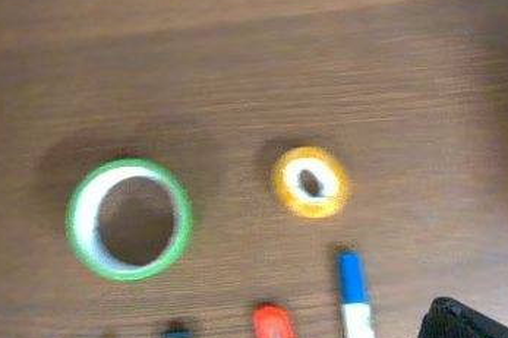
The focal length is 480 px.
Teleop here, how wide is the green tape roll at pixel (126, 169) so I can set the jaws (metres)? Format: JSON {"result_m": 0.093}
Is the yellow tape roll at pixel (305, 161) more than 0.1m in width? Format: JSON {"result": false}
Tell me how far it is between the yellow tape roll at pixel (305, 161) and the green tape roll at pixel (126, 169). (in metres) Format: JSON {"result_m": 0.143}
